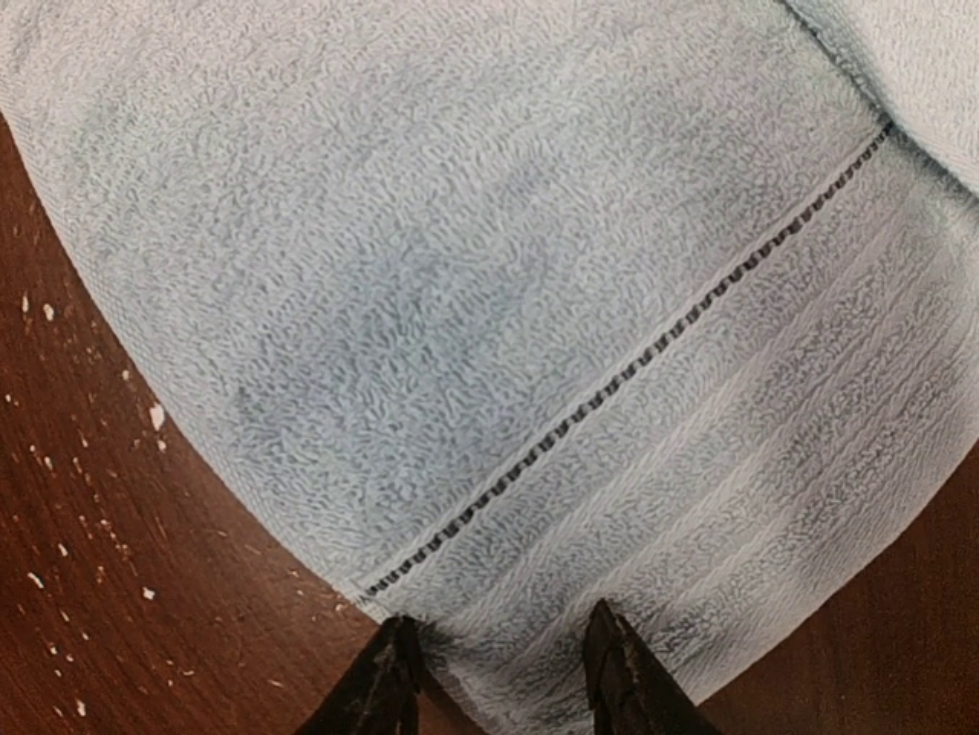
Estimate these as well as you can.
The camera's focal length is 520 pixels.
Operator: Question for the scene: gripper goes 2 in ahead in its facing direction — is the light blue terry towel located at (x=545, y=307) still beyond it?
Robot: No.
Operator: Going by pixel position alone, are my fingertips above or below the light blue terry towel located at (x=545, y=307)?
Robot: Below.
